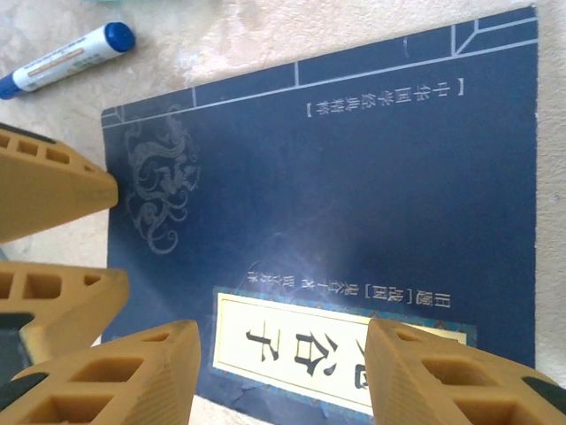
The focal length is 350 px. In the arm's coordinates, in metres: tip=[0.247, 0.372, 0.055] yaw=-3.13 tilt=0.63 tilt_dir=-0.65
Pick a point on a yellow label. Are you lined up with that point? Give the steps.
Yellow label: pixel (336, 341)
Going straight down, the gripper lands at: (330, 299)
Gap right in the picture ≈ 0.003 m
Gap up in the picture ≈ -0.014 m
Picture right, in the arm's axes = (cos(yaw), sin(yaw)) = (cos(-3.13), sin(-3.13)) = (-1.000, -0.012)
Picture up, in the arm's axes = (-sin(yaw), cos(yaw)) = (0.012, -1.000)
Move = gap right · picture right + gap up · picture up = 0.003 · (-1.000, -0.012) + (-0.014) · (0.012, -1.000) = (-0.003, 0.014) m
Goal = tip + move = (0.247, 0.372) + (-0.003, 0.014) = (0.244, 0.386) m
Length of the move = √((-0.003)² + 0.014²) = 0.014 m
Lined up (within 0.02 m)? 0.014 < 0.02, so yes
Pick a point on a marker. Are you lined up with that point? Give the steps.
Marker: pixel (66, 57)
Going straight down, the gripper lands at: (330, 299)
Gap right in the picture ≈ -0.150 m
Gap up in the picture ≈ 0.107 m
Picture right, in the arm's axes = (cos(yaw), sin(yaw)) = (cos(-3.13), sin(-3.13)) = (-1.000, -0.012)
Picture up, in the arm's axes = (-sin(yaw), cos(yaw)) = (0.012, -1.000)
Move = gap right · picture right + gap up · picture up = -0.150 · (-1.000, -0.012) + 0.107 · (0.012, -1.000) = (0.151, -0.105) m
Goal = tip + move = (0.247, 0.372) + (0.151, -0.105) = (0.398, 0.267) m
Length of the move = √(0.151² + (-0.105)²) = 0.184 m
Lined up (within 0.02 m)? 0.184 ≥ 0.02, so no
